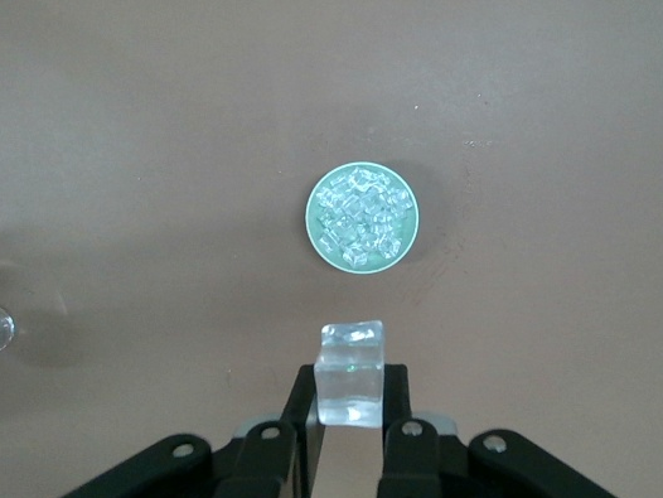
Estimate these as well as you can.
1. I'm curious how wide the green dish at (362,218) is. A rough figure will do.
0.14 meters
